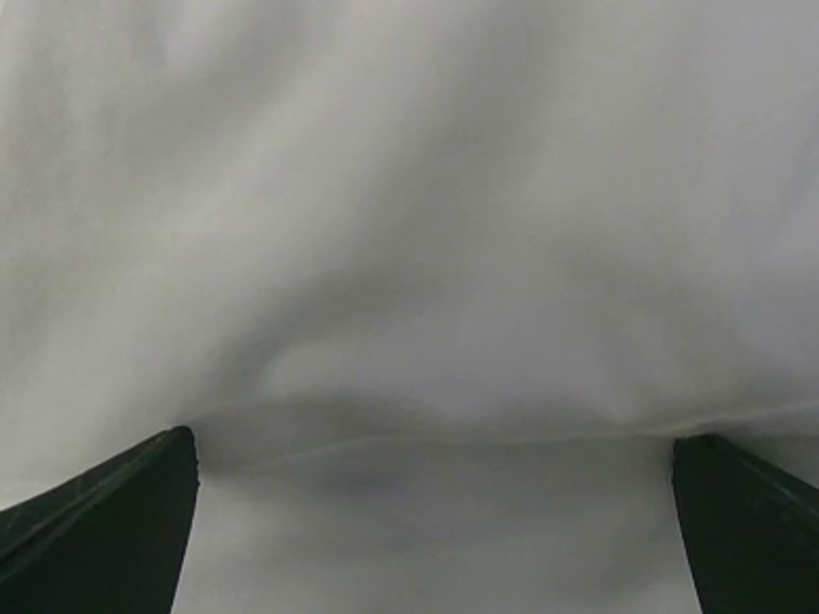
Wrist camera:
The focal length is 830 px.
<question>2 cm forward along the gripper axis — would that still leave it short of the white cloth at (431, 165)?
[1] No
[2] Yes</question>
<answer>2</answer>
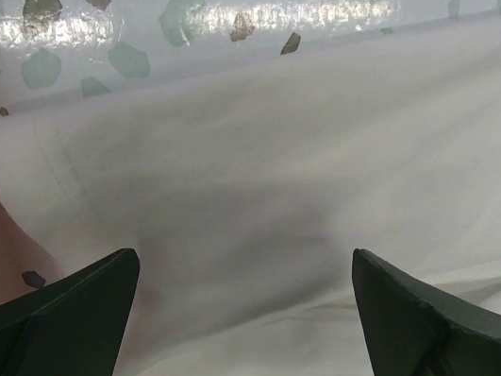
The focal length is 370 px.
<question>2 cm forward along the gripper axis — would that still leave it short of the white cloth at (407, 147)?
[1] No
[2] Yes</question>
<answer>2</answer>
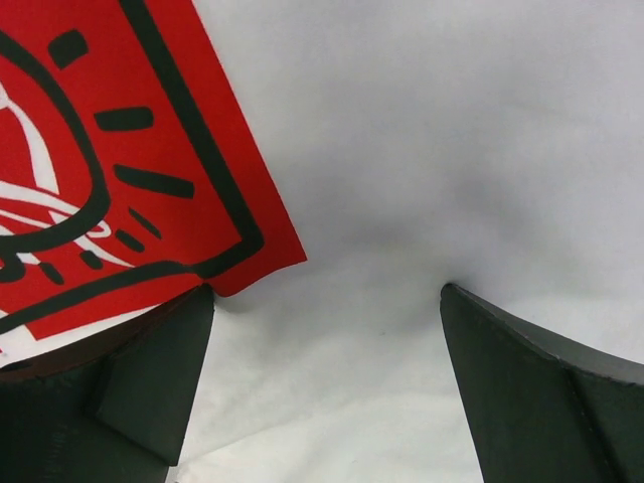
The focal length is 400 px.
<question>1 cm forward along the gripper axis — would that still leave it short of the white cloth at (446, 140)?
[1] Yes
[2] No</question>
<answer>1</answer>
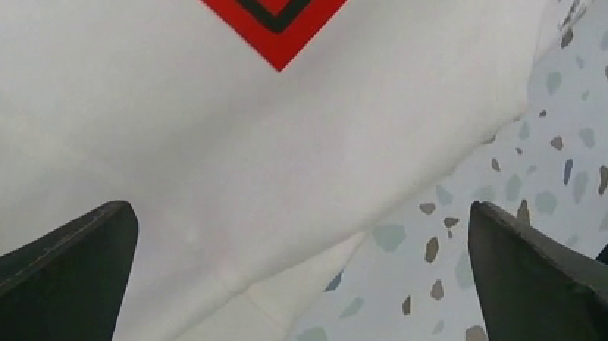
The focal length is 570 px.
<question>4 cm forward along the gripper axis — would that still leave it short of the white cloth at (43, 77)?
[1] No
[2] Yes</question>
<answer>2</answer>
